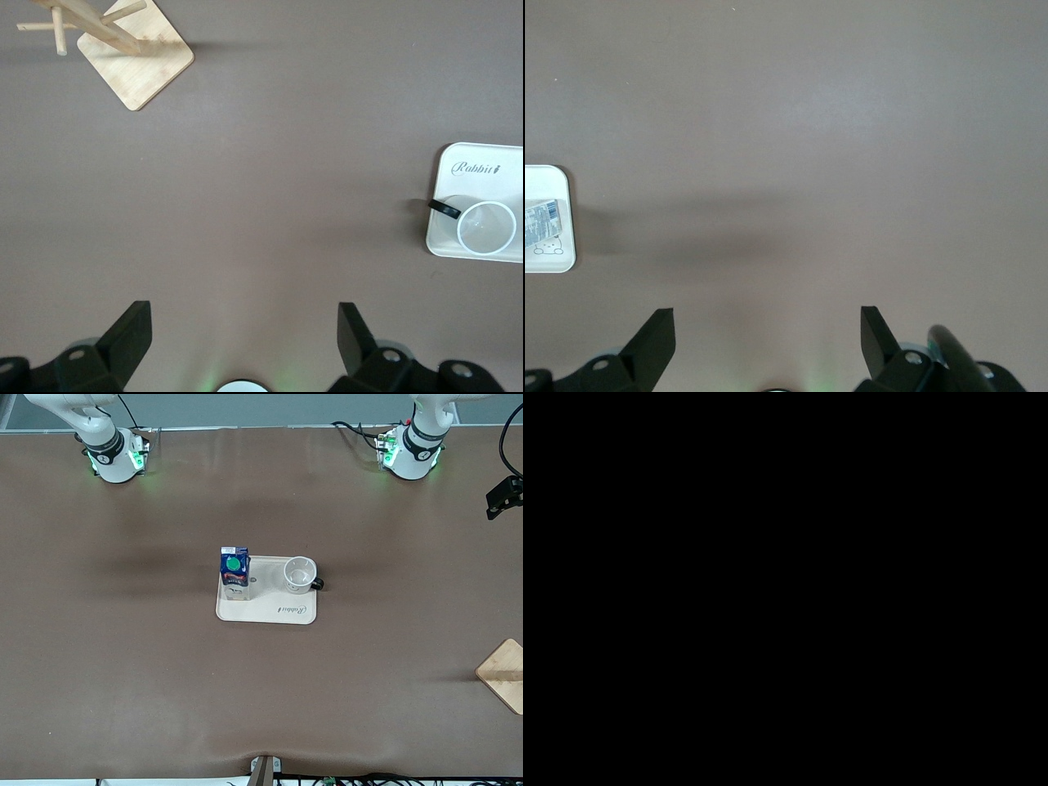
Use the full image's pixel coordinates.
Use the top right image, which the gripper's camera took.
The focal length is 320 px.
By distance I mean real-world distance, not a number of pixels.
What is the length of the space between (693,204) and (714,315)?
241mm

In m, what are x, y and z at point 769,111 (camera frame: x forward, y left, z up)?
(0.594, 0.035, 0.160)

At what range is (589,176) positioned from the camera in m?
0.619

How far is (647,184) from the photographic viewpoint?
2.034 ft

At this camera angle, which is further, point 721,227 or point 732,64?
point 721,227

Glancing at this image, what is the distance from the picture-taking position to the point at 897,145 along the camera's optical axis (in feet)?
1.971

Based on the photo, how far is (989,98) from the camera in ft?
1.914

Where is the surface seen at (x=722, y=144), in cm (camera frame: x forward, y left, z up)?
(60.6, 12.5, 10.0)

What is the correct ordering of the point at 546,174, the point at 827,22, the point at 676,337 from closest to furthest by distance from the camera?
the point at 827,22 → the point at 546,174 → the point at 676,337

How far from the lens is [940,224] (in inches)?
24.58

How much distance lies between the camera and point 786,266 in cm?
64.4

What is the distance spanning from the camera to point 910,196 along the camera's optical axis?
61.6 centimetres

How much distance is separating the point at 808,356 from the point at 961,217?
1.411ft

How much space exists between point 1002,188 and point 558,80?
0.876 m

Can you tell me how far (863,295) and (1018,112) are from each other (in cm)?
45.8

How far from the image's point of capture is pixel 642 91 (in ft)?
1.943

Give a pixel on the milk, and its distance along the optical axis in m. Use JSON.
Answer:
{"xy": [543, 218], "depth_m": 0.583}

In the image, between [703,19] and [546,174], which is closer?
[703,19]
